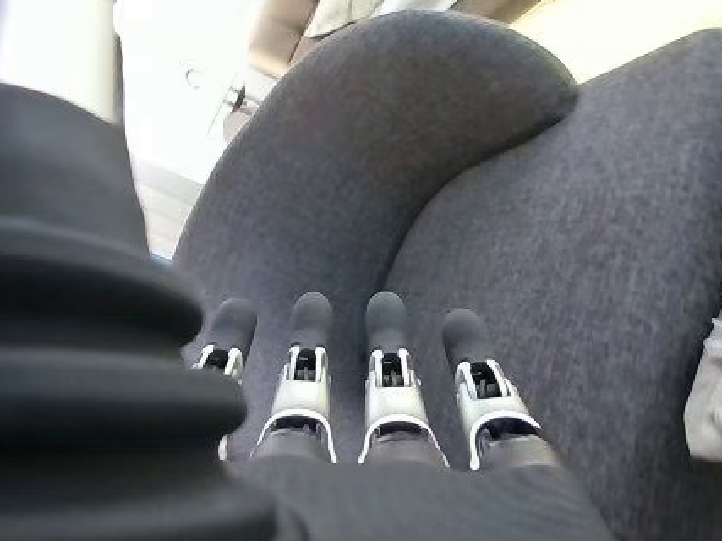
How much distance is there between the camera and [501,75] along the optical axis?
72.0 cm

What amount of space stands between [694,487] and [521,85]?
0.500m

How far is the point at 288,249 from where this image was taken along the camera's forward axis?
100.4 cm

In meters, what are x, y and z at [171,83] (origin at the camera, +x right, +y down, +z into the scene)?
(-0.788, -0.776, 2.055)

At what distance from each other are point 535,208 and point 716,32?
269 mm

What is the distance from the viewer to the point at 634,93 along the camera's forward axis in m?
0.628

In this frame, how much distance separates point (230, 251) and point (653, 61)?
0.736 meters

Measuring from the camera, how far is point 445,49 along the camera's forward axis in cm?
72.7

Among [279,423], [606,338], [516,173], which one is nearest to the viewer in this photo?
[279,423]

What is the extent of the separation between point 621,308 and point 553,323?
7.4cm

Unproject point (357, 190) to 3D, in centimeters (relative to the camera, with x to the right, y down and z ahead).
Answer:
(-0.7, -15.7, 100.0)

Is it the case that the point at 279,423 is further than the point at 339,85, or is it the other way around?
the point at 339,85

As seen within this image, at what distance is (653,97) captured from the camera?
601 mm

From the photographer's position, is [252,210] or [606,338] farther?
[252,210]

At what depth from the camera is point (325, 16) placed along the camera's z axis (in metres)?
2.252

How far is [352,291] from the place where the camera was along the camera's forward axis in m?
1.030

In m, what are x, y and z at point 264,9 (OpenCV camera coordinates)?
(-0.442, -1.198, 2.251)

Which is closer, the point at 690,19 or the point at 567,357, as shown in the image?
the point at 567,357

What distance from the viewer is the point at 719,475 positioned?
1.599ft

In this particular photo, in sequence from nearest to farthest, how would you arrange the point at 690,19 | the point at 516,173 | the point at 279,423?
1. the point at 279,423
2. the point at 516,173
3. the point at 690,19

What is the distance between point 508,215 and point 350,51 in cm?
37.1

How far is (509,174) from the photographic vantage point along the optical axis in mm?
771

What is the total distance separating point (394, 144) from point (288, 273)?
0.316 m
